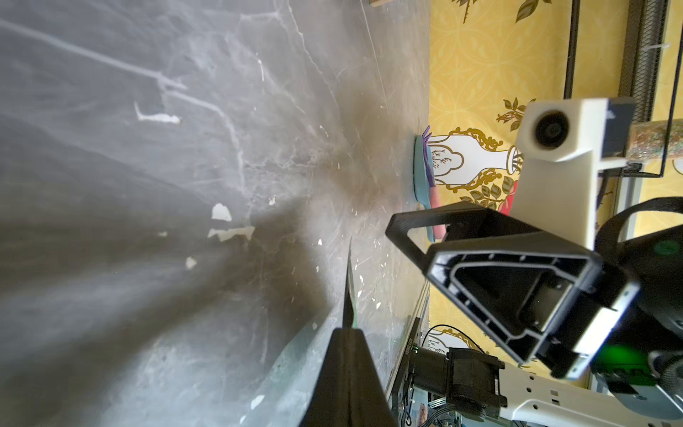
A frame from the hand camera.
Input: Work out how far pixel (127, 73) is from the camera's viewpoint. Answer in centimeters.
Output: 7.3 cm
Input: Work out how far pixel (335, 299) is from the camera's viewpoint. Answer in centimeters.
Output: 19.8 cm
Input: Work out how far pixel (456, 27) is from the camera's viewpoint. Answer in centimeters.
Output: 60.7 cm
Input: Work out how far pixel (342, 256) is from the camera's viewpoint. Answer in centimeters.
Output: 20.6 cm
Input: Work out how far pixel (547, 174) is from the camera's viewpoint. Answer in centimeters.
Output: 15.1 cm
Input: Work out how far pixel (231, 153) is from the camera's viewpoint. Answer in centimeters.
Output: 10.6 cm
